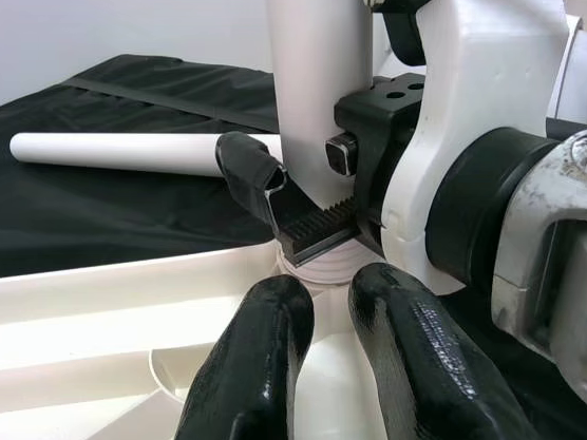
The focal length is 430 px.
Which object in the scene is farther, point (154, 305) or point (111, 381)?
point (154, 305)

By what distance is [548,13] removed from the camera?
0.319 feet

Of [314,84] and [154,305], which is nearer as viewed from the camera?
[314,84]

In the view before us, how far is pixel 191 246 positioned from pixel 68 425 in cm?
10.0

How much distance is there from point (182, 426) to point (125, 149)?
0.25m

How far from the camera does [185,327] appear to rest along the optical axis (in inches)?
7.25

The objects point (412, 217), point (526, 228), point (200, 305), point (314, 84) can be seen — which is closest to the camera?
point (526, 228)

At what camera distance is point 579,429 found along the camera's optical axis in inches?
5.94

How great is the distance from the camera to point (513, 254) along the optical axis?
0.293ft

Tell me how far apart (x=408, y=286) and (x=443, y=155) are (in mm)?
37

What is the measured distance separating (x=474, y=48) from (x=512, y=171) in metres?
0.03

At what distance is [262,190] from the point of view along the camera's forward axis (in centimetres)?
13.9

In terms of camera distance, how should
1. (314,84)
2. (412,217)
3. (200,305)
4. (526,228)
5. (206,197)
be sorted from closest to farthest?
1. (526,228)
2. (412,217)
3. (314,84)
4. (200,305)
5. (206,197)

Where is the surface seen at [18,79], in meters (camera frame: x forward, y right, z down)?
(0.435, -0.283, -0.144)

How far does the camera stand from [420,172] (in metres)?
0.10

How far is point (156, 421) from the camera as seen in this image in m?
0.14

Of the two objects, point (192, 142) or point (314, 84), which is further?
point (192, 142)

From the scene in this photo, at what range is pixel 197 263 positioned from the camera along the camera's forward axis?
189 mm

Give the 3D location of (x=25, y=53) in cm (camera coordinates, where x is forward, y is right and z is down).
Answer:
(43.5, -27.5, -17.2)

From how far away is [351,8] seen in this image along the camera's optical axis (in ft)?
0.40

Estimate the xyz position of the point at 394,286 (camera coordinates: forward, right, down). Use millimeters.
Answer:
(85, 20, 13)

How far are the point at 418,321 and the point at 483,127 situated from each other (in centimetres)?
5.8
